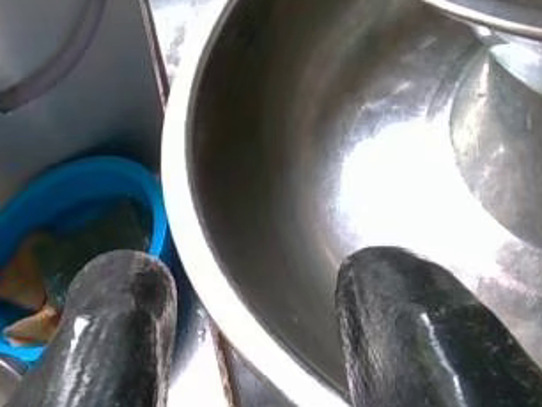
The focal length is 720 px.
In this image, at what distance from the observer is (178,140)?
14.6cm

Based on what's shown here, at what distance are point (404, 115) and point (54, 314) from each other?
31.4cm

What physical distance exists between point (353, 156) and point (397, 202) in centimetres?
1.7

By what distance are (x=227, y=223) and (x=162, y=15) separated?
4.18 inches

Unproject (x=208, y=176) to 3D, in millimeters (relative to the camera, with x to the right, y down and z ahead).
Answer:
(-13, -6, 145)

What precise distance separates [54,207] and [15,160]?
4.7 cm

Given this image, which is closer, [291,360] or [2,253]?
[291,360]

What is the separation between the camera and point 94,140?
0.49 metres

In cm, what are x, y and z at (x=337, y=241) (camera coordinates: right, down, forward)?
(1.4, 0.8, 15.6)

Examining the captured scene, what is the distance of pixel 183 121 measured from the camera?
5.86 inches

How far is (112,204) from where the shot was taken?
469 mm

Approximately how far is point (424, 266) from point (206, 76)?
8.2 centimetres

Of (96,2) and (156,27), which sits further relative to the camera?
(96,2)

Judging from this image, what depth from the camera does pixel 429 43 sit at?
0.588 feet

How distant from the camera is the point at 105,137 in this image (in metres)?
0.49

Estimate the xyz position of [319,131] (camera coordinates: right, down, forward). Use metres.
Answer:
(0.011, -0.017, 0.173)

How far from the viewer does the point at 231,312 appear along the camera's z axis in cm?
11.6

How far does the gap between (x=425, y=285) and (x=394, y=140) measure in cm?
8.7

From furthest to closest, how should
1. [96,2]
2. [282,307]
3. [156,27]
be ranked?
[96,2]
[156,27]
[282,307]

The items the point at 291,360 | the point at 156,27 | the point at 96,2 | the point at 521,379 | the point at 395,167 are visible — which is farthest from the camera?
the point at 96,2

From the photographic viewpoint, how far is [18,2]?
0.41m

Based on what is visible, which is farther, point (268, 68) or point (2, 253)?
point (2, 253)

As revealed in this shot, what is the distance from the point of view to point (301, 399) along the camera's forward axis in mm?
102
